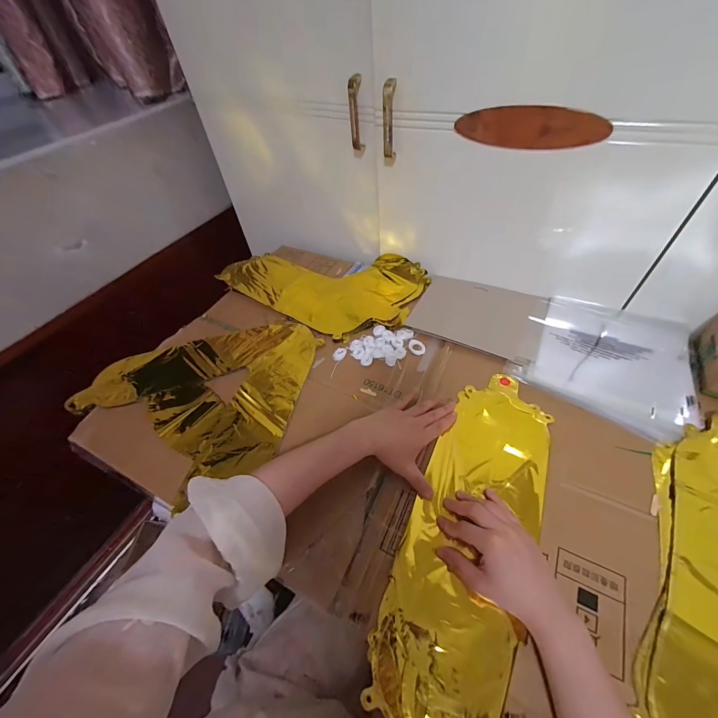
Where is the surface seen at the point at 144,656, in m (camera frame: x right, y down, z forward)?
(-0.149, 0.207, 0.228)

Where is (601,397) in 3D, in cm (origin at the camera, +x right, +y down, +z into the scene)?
(51.9, 8.2, 70.2)

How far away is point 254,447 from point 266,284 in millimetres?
388

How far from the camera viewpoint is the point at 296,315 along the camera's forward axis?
64.0 centimetres

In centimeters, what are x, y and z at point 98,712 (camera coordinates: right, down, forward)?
(-16.2, 22.0, 20.4)

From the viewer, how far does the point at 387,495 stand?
41.9 centimetres

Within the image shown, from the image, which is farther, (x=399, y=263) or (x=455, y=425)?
(x=399, y=263)

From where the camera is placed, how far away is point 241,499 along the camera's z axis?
325 mm

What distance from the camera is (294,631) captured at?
1.413 ft

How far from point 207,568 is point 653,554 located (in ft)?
1.51

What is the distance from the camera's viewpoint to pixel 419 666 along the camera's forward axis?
0.32 metres

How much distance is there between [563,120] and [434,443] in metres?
0.46

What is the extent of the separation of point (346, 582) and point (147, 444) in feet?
1.39

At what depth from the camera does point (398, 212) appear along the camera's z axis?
24.72 inches

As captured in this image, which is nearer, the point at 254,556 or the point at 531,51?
the point at 254,556

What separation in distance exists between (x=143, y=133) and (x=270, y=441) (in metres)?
0.82

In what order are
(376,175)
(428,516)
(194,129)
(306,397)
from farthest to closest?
(194,129) > (376,175) > (306,397) > (428,516)

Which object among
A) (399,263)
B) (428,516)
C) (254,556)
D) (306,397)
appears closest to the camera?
(254,556)

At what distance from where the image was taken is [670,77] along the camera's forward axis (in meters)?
0.48

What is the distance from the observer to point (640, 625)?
1.066 ft

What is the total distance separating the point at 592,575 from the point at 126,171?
1.15 m

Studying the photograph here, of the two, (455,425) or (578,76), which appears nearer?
(455,425)

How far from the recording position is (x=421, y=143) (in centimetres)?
54.3
